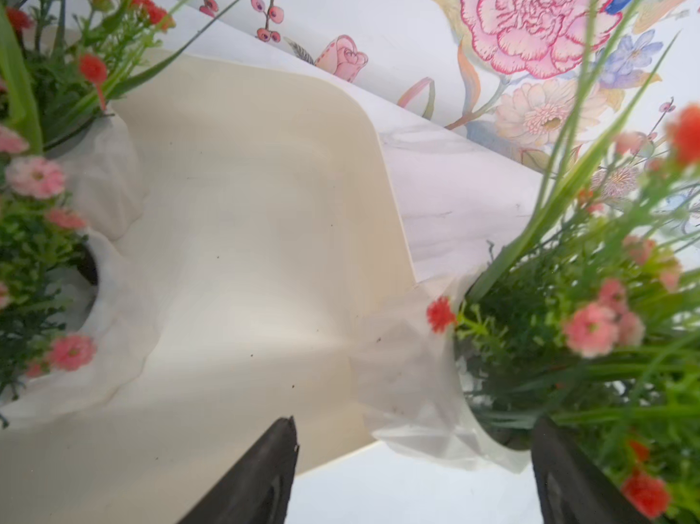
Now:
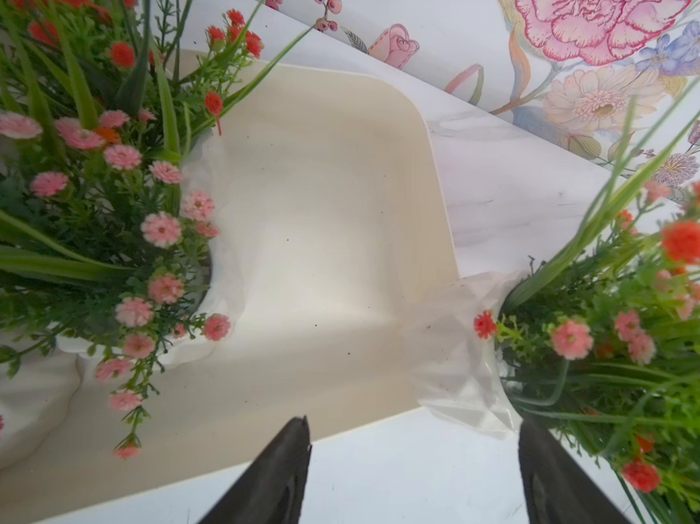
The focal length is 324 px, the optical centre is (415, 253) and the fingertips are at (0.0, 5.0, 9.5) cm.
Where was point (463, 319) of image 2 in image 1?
[416, 322]
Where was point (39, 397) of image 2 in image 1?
out of view
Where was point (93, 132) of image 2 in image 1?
out of view
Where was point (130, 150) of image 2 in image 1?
out of view
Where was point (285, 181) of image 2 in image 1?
[216, 192]
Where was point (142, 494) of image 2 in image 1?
out of view
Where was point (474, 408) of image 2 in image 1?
[435, 433]
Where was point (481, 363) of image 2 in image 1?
[439, 372]
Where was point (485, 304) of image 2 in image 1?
[441, 296]
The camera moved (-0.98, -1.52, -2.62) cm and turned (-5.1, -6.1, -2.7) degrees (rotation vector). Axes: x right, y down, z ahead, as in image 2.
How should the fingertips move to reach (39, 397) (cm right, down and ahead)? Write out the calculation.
Same point in image 1: out of view, so can't triangulate
Depth ≈ 17.9 cm
Right of the camera ≈ -20.8 cm
Down from the camera ≈ 7.5 cm
From the fingertips = (right, down, depth) − fingertips = (-20.8, 7.5, 17.9) − (0.0, 5.0, 9.5) = (-20.8, 2.5, 8.4) cm
If I closed now, would that point be between the fingertips? no
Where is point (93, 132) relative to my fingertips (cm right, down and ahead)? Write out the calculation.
Same point in image 1: out of view, so can't triangulate
Depth ≈ 12.3 cm
Right of the camera ≈ -12.3 cm
Down from the camera ≈ -4.3 cm
From the fingertips = (right, down, depth) − fingertips = (-12.3, -4.3, 12.3) − (0.0, 5.0, 9.5) = (-12.3, -9.3, 2.8) cm
If I closed now, would that point be between the fingertips? no
